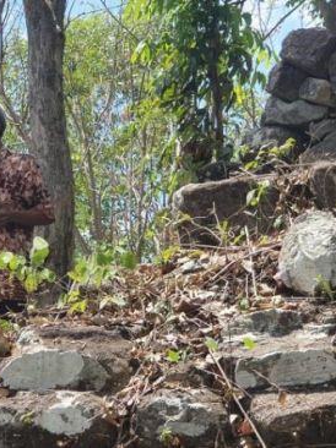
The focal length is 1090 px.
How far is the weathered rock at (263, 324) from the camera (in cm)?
452.1
